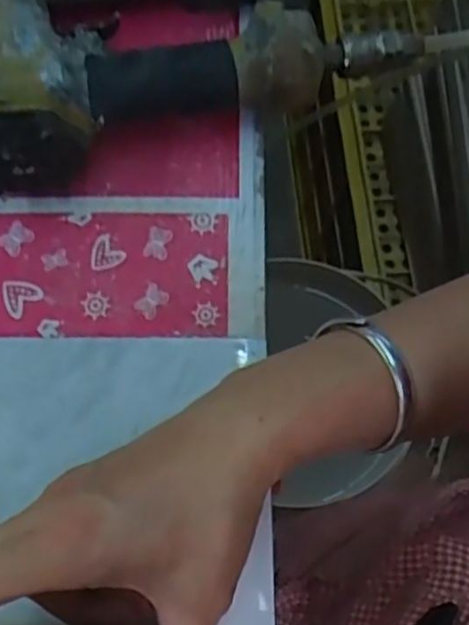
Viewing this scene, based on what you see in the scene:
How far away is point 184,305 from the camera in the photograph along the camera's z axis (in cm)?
38.4

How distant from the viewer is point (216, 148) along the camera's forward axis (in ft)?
1.349

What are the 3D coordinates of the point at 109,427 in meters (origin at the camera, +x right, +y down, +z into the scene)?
(-0.064, 0.059, 0.352)

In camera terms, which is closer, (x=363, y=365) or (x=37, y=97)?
(x=363, y=365)

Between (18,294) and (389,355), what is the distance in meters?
0.204

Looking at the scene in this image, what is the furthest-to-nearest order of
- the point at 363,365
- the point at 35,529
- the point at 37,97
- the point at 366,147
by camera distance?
the point at 366,147 > the point at 37,97 > the point at 363,365 > the point at 35,529

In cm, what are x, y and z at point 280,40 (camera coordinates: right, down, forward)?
(2.4, -14.2, 38.1)

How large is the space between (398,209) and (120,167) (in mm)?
505

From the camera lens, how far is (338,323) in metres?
0.320

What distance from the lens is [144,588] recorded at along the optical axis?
0.865 ft

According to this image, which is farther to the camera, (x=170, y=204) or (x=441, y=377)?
(x=170, y=204)

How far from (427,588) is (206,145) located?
267 millimetres

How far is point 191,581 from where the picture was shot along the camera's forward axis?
26.2 centimetres

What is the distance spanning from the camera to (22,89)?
35.2 centimetres

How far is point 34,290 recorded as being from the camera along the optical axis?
384 mm

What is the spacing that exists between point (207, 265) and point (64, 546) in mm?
185

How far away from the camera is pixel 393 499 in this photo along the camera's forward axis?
462 mm

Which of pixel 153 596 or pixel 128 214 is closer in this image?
pixel 153 596

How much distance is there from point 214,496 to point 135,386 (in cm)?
11.0

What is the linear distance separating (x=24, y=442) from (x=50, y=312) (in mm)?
75

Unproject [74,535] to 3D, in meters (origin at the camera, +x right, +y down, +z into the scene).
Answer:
(-0.060, 0.083, 0.254)

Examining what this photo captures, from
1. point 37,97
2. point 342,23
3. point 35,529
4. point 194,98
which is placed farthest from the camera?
point 342,23

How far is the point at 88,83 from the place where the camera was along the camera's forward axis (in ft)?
1.241
